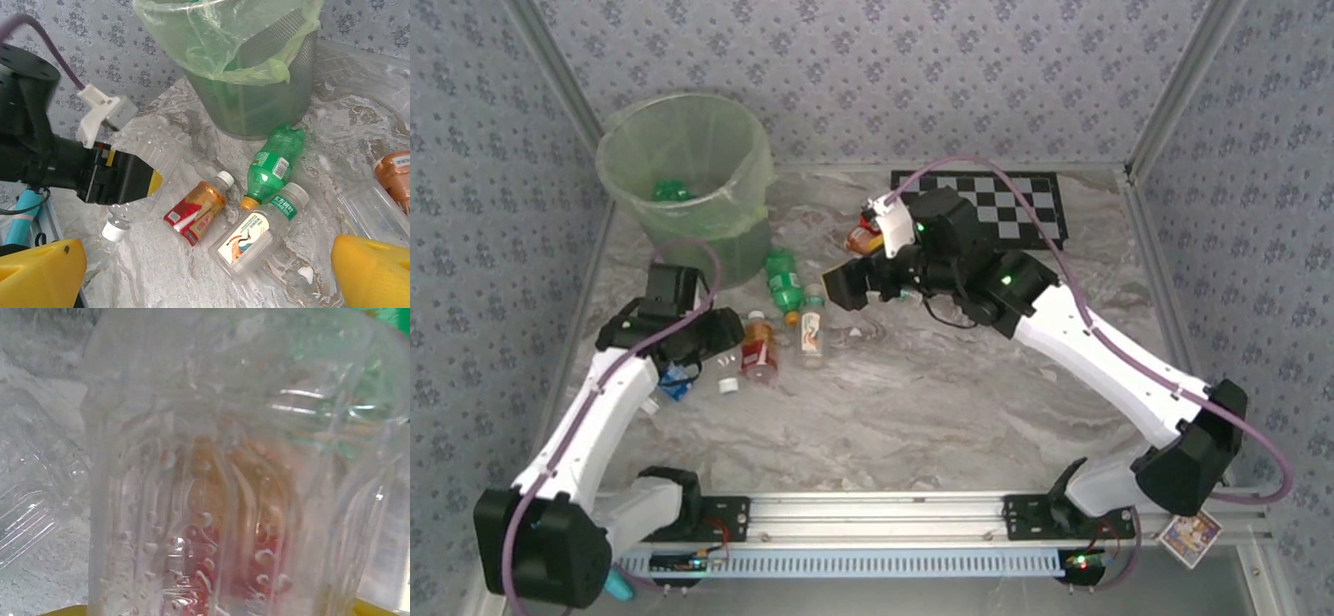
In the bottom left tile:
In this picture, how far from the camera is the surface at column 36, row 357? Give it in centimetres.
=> Roughly 19.5 centimetres from the viewpoint.
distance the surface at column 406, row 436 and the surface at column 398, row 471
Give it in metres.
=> It's about 0.024 metres.
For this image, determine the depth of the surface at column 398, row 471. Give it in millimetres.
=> 197 millimetres, roughly.
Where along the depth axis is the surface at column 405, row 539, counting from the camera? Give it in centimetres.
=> Maybe 18.8 centimetres.
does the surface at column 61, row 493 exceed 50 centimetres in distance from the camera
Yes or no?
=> no
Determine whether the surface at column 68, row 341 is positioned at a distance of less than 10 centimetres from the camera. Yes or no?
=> no
